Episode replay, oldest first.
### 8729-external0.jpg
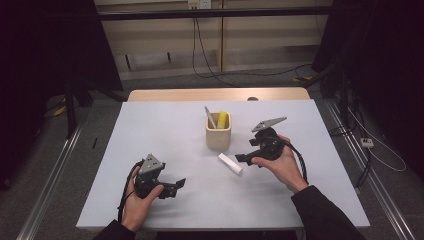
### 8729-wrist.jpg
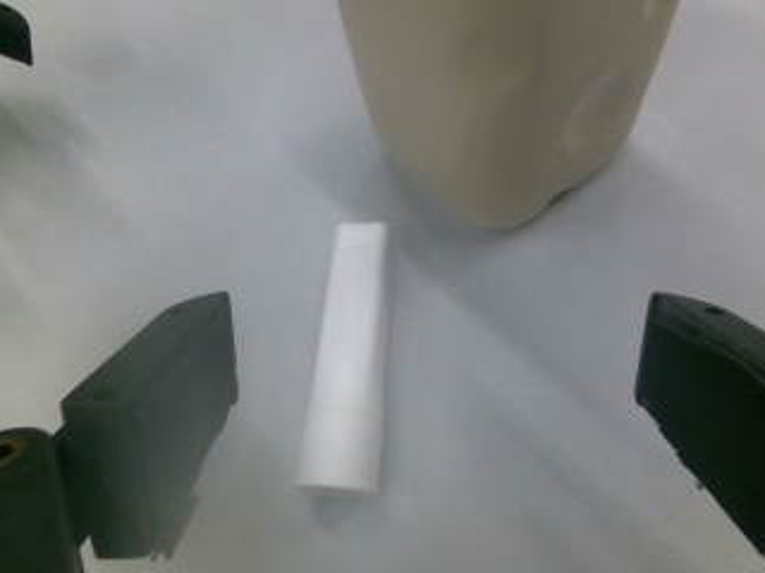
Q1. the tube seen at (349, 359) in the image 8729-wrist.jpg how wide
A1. 2.1 centimetres

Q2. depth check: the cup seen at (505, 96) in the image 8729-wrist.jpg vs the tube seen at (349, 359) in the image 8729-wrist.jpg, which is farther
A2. the tube

